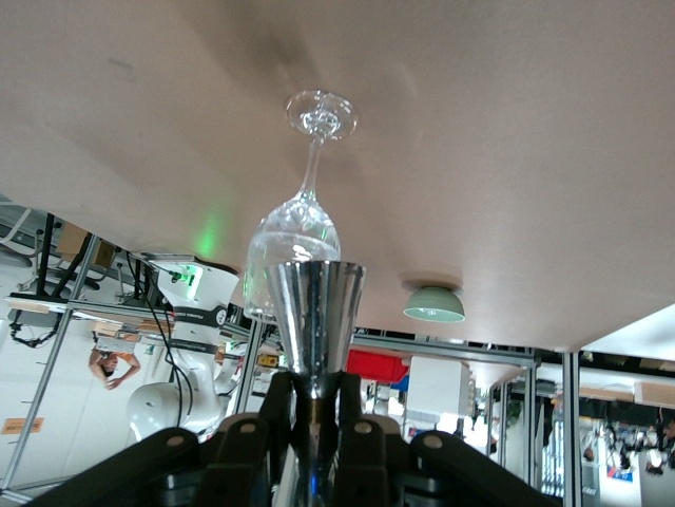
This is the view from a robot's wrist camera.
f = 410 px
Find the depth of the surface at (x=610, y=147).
367 mm
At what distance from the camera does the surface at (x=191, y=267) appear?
991 mm
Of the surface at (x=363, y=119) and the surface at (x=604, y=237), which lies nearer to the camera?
the surface at (x=363, y=119)
